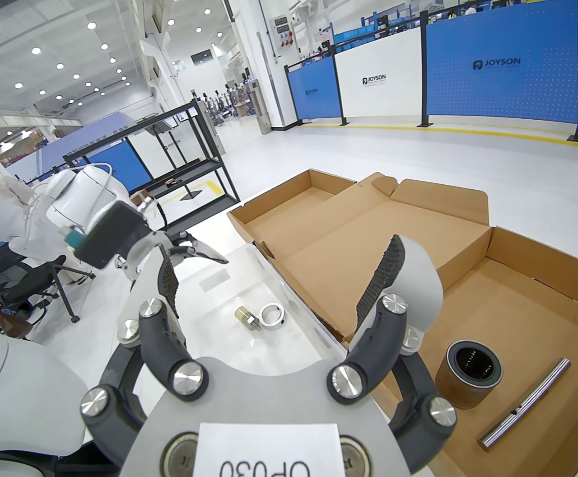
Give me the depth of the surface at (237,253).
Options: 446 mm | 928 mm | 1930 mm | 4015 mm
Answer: 446 mm
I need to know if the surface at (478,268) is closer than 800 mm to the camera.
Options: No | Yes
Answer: Yes
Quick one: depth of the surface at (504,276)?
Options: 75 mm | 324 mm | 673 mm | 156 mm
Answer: 324 mm
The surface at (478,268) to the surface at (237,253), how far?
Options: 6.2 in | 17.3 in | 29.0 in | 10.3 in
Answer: 17.3 in
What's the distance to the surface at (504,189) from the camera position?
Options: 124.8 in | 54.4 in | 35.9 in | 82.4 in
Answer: 54.4 in
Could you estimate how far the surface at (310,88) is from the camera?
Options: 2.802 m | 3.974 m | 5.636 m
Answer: 3.974 m
